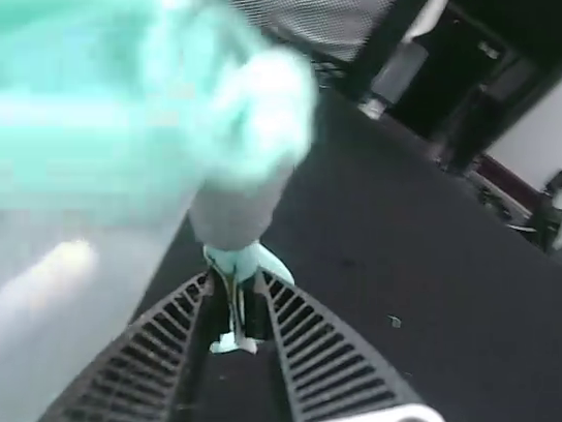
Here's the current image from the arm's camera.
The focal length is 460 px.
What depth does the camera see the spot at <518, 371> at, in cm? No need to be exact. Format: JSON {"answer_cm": 32}
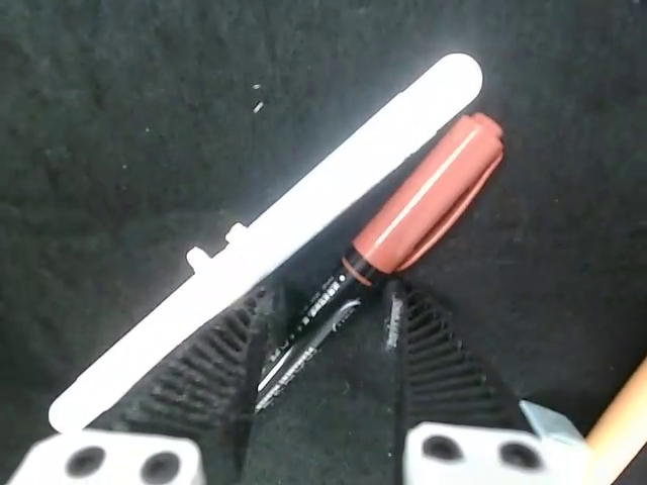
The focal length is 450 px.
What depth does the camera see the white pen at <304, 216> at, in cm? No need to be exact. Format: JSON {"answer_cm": 11}
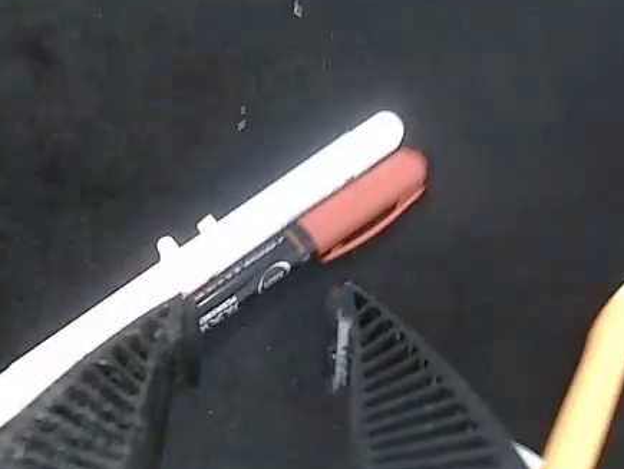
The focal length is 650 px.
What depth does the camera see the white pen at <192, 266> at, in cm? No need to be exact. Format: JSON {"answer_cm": 18}
